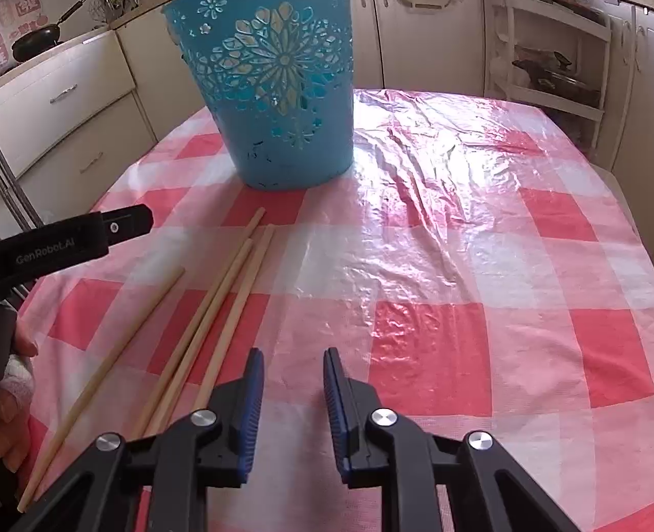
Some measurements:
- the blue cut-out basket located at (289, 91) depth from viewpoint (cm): 17
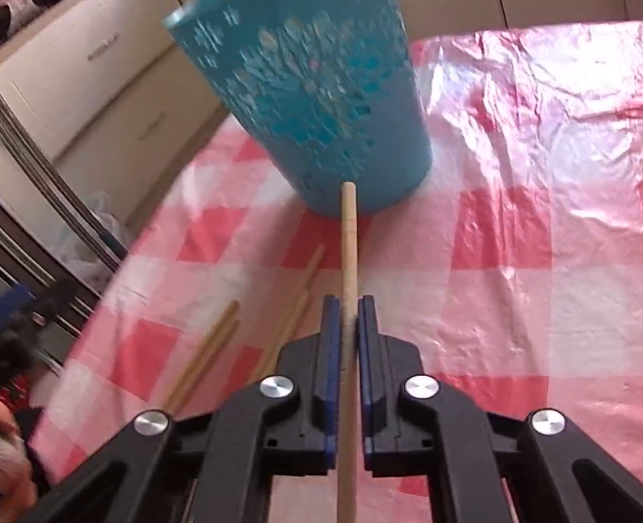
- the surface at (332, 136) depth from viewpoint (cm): 21
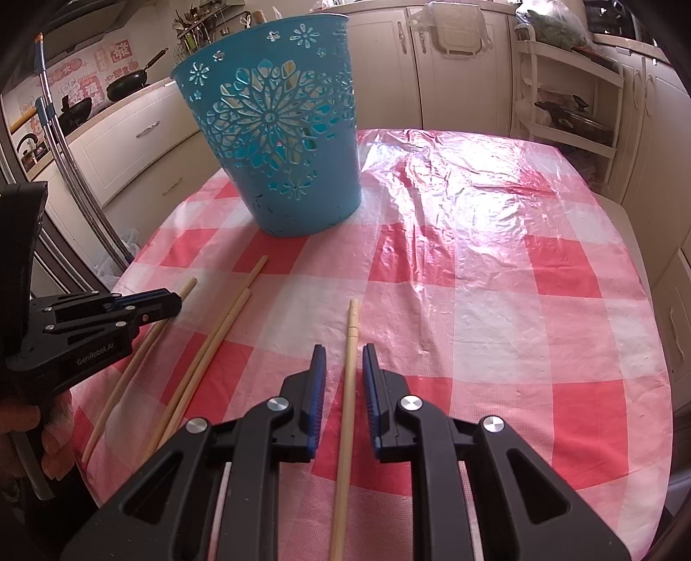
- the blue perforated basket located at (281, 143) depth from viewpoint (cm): 14
